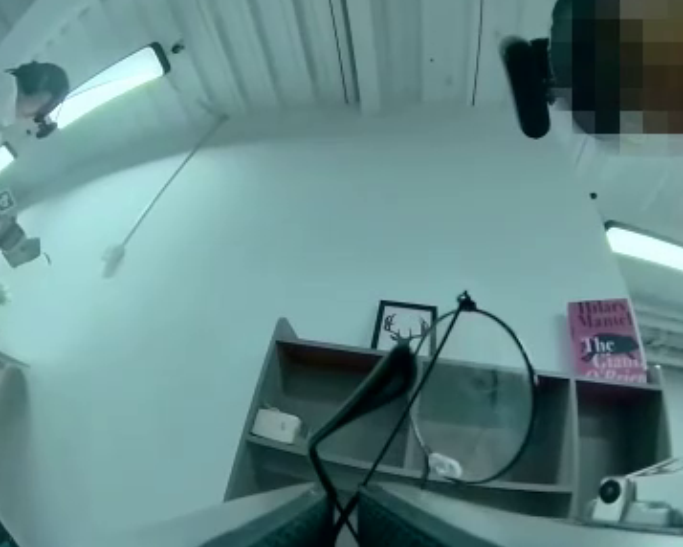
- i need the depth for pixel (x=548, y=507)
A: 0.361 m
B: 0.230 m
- A: 0.361 m
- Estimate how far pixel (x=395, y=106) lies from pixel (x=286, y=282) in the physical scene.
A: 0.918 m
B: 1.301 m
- B: 1.301 m
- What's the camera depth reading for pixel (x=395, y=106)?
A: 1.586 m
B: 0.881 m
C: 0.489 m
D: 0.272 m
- A: 1.586 m
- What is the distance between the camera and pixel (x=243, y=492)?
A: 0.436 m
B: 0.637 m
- A: 0.436 m
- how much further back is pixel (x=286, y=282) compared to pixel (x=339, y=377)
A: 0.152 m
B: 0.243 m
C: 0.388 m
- B: 0.243 m
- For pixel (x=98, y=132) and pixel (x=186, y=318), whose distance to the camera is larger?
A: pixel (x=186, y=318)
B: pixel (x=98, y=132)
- B: pixel (x=98, y=132)
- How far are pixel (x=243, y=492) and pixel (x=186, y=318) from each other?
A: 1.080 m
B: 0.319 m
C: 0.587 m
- C: 0.587 m
